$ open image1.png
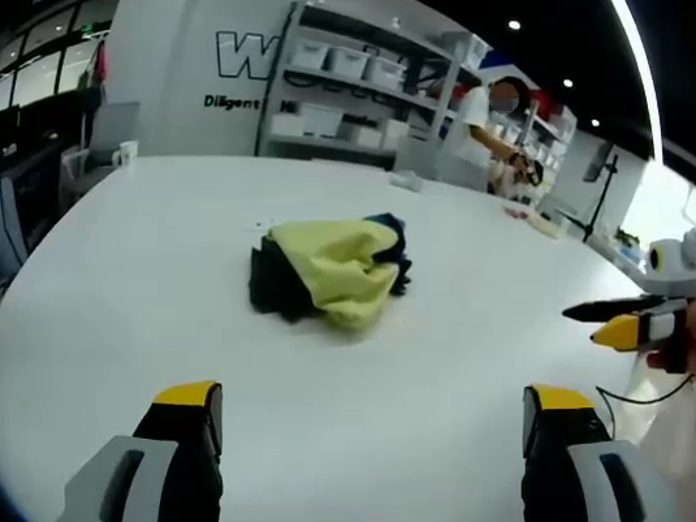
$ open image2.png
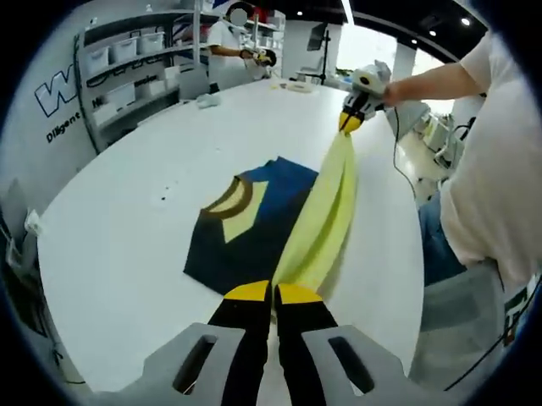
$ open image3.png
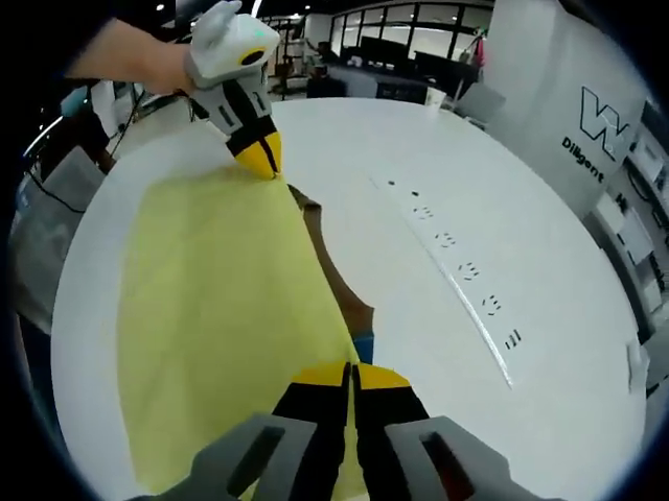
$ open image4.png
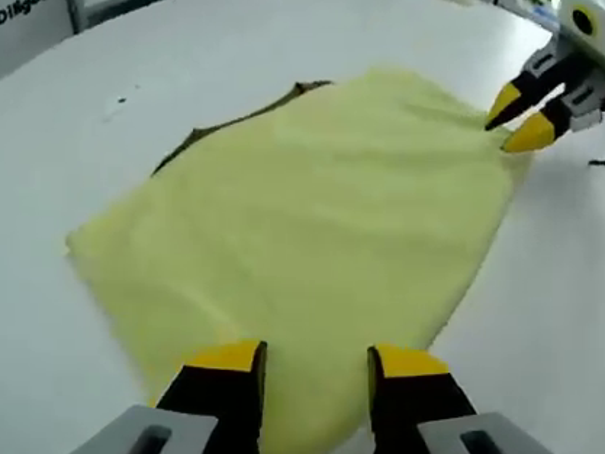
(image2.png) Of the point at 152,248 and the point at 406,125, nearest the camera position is the point at 152,248.
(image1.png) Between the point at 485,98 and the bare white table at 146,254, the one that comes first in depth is the bare white table at 146,254.
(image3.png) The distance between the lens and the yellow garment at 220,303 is 14.7 centimetres.
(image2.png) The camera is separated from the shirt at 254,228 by 31.6 centimetres.
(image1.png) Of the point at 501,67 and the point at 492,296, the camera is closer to the point at 492,296.
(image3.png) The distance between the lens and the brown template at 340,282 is 17.4 centimetres.
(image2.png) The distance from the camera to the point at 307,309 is 7.5 centimetres.
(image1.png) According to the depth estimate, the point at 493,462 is 18.6 centimetres from the camera.
